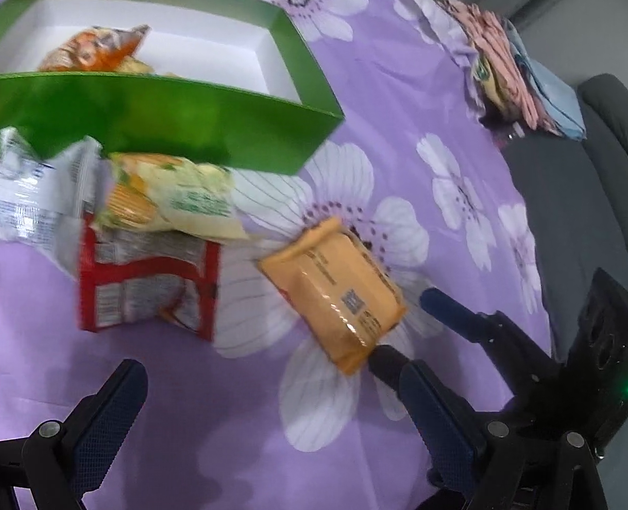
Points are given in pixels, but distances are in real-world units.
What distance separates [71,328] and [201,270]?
7.8 cm

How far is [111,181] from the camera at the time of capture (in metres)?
0.164

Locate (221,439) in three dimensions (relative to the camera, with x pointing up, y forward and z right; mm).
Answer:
(-94, 137, -45)

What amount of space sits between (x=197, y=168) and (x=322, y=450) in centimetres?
18.9

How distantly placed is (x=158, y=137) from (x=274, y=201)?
0.311 feet

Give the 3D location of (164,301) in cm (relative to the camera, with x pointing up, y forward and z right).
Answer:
(-2.2, 13.9, -7.1)

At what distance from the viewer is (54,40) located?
171mm

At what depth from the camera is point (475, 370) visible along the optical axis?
298mm

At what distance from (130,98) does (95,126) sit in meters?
0.029

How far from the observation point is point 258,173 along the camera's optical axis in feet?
0.769

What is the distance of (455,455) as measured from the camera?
0.213 ft

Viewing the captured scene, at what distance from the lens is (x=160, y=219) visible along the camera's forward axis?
5.53 inches

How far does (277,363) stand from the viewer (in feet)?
0.570

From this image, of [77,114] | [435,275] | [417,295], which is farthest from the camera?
[435,275]

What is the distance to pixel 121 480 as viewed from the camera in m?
0.099

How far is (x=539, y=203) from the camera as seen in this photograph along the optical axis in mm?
627

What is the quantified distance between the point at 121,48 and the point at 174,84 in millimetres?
93

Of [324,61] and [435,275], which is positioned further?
[324,61]

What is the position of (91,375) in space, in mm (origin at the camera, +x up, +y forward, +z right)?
(-57, 114, -103)

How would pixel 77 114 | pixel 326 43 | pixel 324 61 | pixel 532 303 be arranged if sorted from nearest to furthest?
pixel 77 114, pixel 324 61, pixel 326 43, pixel 532 303

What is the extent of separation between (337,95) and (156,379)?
0.360 m

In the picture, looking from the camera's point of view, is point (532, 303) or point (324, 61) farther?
point (532, 303)

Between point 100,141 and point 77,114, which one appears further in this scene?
point 100,141
